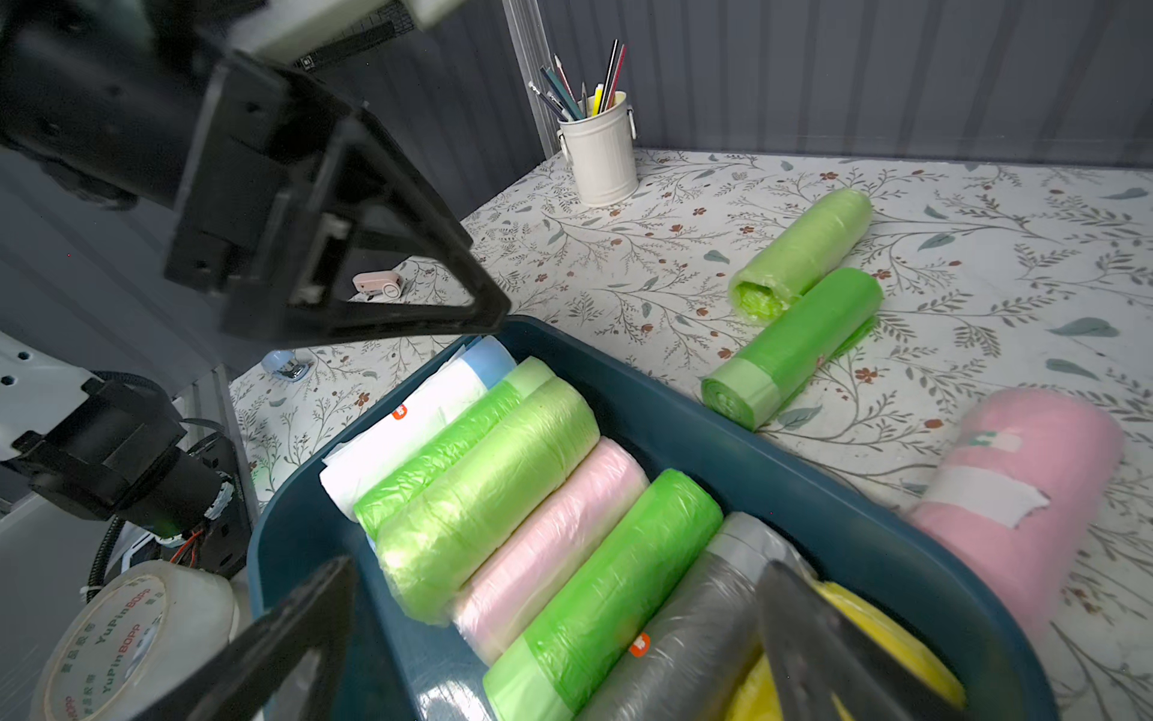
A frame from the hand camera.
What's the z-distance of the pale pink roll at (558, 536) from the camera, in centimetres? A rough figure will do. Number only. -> 22
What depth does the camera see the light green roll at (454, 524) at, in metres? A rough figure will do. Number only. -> 0.20
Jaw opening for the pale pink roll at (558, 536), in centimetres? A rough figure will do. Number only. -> 4
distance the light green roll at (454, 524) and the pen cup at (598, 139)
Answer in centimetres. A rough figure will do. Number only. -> 48
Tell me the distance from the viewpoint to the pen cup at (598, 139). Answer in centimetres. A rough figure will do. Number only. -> 53
